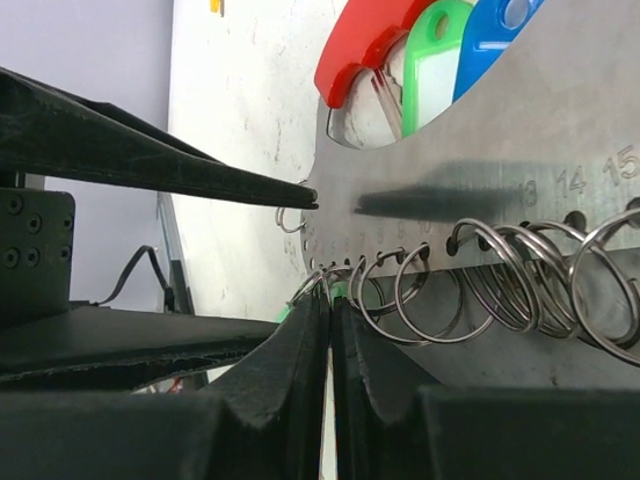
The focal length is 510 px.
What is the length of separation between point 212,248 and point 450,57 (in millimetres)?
300

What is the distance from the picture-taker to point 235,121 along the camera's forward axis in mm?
312

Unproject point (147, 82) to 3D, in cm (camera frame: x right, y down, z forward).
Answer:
(-21.4, -19.5, 63.4)

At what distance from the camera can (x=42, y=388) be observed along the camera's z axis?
0.115 metres

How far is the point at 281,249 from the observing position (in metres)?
0.238

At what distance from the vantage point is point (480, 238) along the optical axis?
101mm

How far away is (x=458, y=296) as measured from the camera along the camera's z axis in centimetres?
11.5

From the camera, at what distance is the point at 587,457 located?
30mm

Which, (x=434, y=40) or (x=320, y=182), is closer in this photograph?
(x=434, y=40)

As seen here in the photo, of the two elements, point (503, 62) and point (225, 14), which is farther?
point (225, 14)

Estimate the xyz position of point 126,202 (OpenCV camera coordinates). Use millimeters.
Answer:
(-275, -54, 730)

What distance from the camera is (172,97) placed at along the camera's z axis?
602 mm

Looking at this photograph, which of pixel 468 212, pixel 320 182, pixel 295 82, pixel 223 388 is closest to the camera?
pixel 223 388

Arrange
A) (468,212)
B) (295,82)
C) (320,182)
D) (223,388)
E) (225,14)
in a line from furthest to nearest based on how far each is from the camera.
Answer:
1. (225,14)
2. (295,82)
3. (320,182)
4. (468,212)
5. (223,388)

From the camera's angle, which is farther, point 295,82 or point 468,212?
point 295,82

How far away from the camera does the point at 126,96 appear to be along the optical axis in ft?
2.087

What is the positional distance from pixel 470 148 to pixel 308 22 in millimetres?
122

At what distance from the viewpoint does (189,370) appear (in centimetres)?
13.2

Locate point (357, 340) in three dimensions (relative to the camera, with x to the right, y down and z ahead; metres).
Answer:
(0.008, 0.020, 0.101)

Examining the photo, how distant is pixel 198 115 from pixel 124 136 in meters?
0.333
